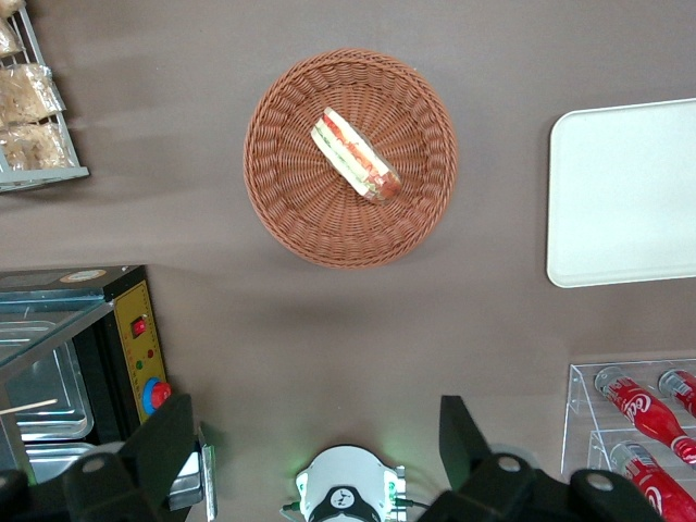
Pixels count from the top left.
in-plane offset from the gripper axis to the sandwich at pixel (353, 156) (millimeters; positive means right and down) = +18, -129
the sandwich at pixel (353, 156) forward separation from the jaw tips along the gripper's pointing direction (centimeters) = 39.9
